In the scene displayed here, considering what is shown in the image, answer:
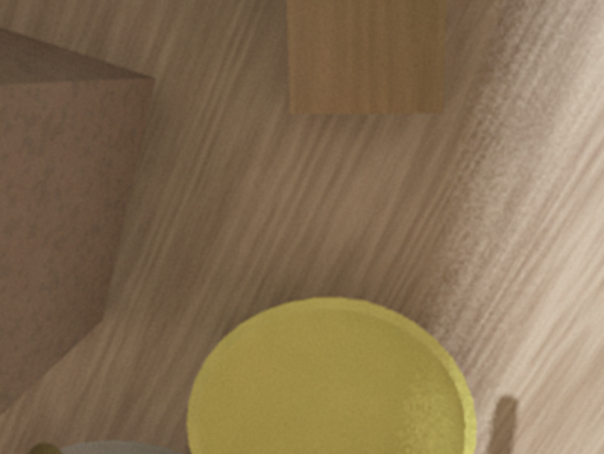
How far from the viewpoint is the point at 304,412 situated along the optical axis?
0.654 ft

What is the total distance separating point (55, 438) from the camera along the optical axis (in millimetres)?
215

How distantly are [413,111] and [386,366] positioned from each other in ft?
0.258

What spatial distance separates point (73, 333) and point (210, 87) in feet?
0.251

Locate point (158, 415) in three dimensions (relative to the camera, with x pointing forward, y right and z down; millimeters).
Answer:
(209, -46, 61)

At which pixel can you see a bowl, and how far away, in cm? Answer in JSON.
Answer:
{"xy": [331, 425], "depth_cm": 20.0}

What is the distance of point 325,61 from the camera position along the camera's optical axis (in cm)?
15.7

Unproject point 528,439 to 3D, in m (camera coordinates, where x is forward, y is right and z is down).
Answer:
(0.198, 0.072, 0.068)

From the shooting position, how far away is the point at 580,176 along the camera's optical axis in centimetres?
17.8

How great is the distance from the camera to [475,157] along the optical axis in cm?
18.0

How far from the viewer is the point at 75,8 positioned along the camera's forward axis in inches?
7.18

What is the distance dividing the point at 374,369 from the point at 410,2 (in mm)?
104

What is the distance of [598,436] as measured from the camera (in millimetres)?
196

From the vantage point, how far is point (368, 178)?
7.26 inches

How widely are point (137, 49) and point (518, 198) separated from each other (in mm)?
113
